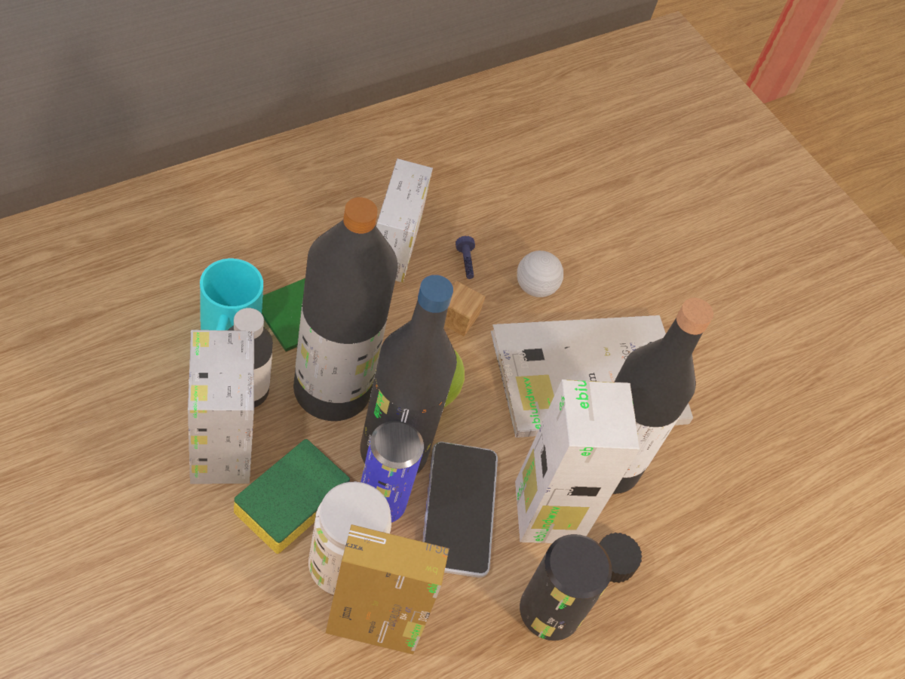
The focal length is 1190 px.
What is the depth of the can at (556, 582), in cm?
111.9
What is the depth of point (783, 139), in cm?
169.6
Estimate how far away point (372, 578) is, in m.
1.052
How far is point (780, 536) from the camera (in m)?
1.329
